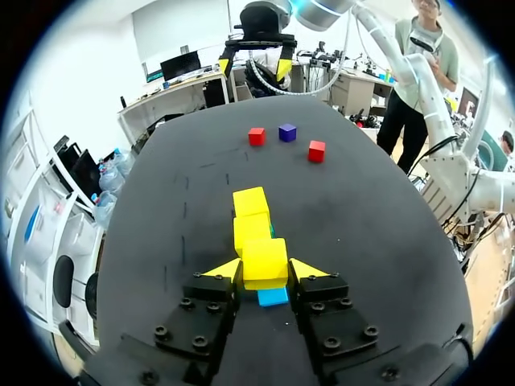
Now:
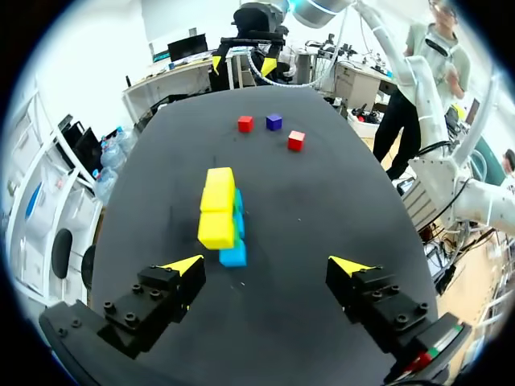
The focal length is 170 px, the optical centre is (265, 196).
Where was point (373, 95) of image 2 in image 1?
[369, 99]
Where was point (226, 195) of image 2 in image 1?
[265, 221]
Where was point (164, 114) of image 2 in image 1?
[166, 130]
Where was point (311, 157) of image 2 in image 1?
[334, 167]
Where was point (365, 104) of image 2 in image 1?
[362, 110]
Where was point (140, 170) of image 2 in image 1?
[142, 192]
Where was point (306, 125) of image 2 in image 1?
[321, 134]
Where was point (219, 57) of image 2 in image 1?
[226, 60]
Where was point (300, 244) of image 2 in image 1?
[342, 266]
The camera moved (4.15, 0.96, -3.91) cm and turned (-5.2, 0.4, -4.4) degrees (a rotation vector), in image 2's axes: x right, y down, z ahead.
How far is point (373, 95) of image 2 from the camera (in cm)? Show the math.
Match in image 1: (369, 99)
Lens distortion: too large to triangulate
Estimated depth ≈ 143.7 cm
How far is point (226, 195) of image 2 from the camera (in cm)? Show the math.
Match in image 1: (265, 221)
Lens distortion: small
Without the rotation = (265, 221) rotated by (5.2, -0.4, 4.4) degrees = (263, 205)
Parallax in x = 263 - 226 = 37 px
Pixels from centre = 263 - 265 = -2 px
Depth = (focal length · move right - pixels from centre · move ahead) / parallax = (170 · 4.15 - (-2) · (-3.91)) / 37 = (705.5 - 7.82) / 37 = 697.68 / 37 = 18.9 cm
